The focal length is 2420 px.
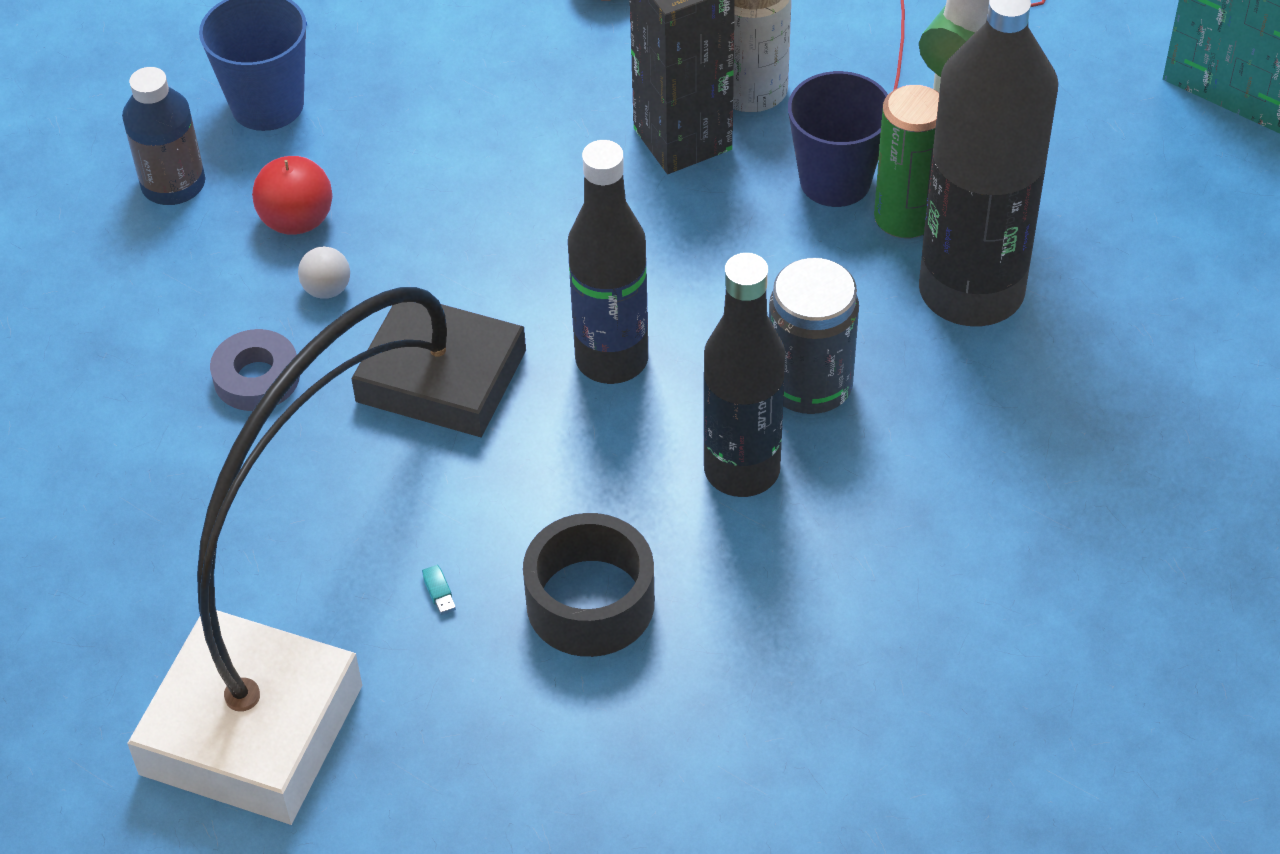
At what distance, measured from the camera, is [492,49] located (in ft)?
7.177

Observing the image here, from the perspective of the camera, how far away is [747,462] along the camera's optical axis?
1838 mm

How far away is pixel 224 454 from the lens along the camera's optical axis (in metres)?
1.908

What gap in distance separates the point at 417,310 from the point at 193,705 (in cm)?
40.2

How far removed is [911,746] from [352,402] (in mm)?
533

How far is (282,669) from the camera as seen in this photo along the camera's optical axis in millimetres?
1727

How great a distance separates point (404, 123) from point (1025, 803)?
0.834m

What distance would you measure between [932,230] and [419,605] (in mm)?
504

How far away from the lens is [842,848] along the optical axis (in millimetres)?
1684

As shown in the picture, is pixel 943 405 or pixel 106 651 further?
pixel 943 405

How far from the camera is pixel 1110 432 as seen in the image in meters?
1.904

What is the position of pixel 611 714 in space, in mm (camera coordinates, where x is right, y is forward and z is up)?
(-21, 1754, -208)

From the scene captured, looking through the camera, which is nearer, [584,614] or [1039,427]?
[584,614]

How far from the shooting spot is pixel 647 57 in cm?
201.8

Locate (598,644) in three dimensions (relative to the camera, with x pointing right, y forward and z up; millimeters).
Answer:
(-30, 1773, -159)

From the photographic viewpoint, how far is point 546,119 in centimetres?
213.1

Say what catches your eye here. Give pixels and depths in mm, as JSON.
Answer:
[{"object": "cup", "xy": [836, 135], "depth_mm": 2078}, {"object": "bottle", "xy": [987, 170], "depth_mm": 1832}]

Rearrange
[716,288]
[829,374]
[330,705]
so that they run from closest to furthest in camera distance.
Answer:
[330,705]
[829,374]
[716,288]
